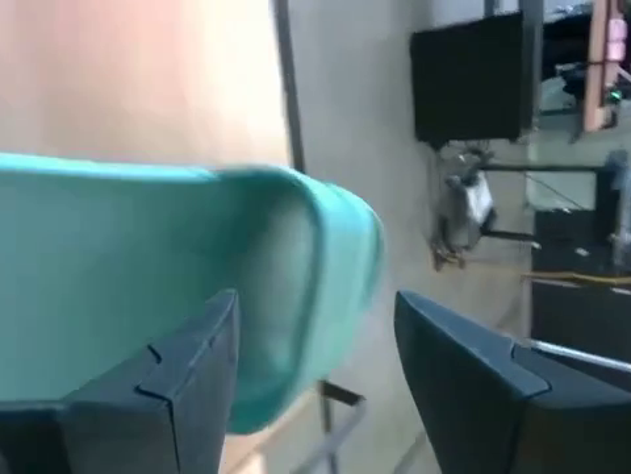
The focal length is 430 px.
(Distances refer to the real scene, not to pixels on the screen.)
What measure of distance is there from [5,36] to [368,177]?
6.579 ft

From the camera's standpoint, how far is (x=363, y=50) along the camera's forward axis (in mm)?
2065

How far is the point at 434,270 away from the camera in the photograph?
9.338 feet

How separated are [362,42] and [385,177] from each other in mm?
671

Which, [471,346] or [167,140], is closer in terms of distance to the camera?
[471,346]

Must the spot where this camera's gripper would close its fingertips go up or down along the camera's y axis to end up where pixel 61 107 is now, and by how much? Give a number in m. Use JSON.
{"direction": "up", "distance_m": 0.102}

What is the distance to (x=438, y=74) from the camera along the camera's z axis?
2350mm

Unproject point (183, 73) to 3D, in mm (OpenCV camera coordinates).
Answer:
(-103, -128, 330)

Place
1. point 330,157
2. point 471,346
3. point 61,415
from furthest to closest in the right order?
point 330,157 → point 471,346 → point 61,415

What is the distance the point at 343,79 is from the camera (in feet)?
6.445

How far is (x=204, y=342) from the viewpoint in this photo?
0.249ft

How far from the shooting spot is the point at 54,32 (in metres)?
0.257

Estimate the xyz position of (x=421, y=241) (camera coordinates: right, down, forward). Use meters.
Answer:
(0.641, 0.028, 2.670)

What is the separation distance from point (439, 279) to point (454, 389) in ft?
9.683

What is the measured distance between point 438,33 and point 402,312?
8.213 ft

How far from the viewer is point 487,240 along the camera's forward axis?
135.10 inches

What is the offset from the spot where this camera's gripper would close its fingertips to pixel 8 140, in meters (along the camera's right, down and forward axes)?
(-0.185, -0.076, 0.131)

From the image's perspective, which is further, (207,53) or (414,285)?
(414,285)

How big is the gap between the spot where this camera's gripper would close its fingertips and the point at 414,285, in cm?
261.6

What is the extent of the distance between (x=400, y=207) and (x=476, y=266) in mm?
1276

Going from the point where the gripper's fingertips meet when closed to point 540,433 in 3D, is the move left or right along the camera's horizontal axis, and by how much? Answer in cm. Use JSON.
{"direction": "right", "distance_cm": 2.6}

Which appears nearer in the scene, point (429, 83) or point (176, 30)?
point (176, 30)

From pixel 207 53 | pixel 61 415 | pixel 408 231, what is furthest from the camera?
pixel 408 231

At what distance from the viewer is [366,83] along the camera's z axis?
2103 millimetres

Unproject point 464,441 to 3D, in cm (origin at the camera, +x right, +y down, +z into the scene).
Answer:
(2.6, 3.6, 7.7)

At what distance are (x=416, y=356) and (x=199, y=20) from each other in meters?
0.335

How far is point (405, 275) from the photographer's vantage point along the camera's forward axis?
2.547 m
